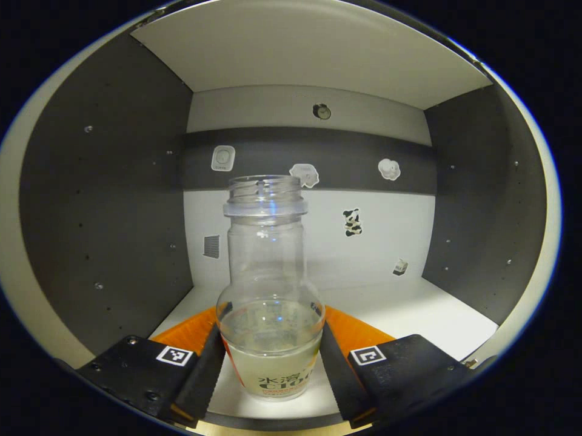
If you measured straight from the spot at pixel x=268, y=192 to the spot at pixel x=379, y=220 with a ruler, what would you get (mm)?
284 millimeters
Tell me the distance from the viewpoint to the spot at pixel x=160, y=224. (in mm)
217 millimeters
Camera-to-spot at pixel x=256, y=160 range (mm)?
282 millimeters
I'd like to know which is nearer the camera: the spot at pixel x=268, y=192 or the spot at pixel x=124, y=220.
the spot at pixel x=268, y=192
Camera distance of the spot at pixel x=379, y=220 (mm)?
315 millimeters
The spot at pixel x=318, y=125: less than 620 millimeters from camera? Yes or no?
yes
